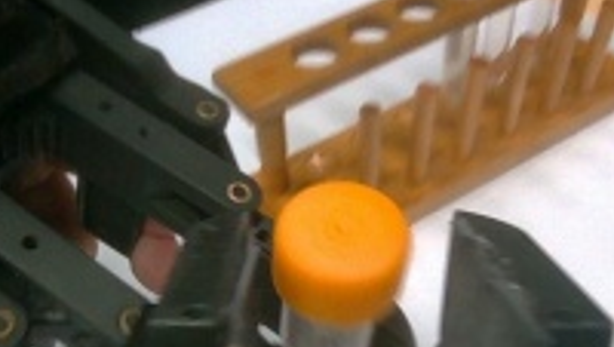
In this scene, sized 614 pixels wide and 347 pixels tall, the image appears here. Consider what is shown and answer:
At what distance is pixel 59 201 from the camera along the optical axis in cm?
17.8

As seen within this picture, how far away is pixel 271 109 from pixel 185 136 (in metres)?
0.13

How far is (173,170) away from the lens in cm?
14.9

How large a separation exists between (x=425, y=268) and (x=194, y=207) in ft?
0.60

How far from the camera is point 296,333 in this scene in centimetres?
11.2

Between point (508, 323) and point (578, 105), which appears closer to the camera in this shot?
point (508, 323)

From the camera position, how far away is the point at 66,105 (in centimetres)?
14.8

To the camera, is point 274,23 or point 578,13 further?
point 274,23

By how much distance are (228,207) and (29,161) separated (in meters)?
0.05

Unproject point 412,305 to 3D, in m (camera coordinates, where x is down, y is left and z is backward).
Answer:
(0.060, -0.048, -0.301)

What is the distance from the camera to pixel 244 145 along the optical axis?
1.275 ft

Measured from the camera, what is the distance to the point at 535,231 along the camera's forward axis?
330 millimetres

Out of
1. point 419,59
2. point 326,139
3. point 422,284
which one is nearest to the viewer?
point 422,284

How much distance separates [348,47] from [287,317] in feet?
0.69

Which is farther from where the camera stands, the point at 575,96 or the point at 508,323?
the point at 575,96

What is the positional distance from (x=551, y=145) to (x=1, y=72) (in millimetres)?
302

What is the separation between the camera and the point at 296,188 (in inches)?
13.24

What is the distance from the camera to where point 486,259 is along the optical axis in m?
0.09

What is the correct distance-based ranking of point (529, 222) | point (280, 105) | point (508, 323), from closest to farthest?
point (508, 323) → point (280, 105) → point (529, 222)

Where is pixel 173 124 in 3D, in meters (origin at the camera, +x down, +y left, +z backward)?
(-0.012, 0.032, -0.162)

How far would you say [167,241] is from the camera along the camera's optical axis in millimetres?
166

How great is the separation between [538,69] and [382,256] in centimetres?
32.2

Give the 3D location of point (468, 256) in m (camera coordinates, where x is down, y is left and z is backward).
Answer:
(0.012, -0.023, -0.096)
